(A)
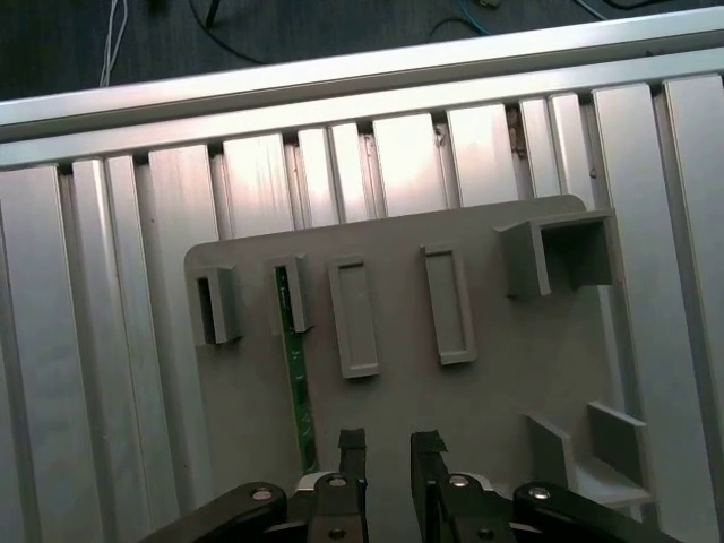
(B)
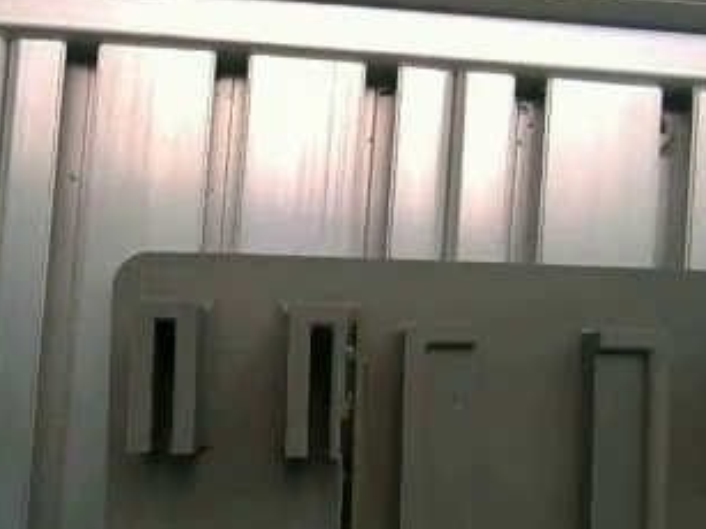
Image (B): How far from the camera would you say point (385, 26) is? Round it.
25 cm
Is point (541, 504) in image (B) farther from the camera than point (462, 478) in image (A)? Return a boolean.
true
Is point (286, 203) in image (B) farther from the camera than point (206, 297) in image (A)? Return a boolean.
true
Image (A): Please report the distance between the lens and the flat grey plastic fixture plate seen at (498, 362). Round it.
22 cm
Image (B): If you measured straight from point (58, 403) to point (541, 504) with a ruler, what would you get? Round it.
13 cm
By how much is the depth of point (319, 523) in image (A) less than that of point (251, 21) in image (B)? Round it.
16 cm
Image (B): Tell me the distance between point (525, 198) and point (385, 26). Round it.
6 cm
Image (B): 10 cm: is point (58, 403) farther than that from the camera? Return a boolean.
true
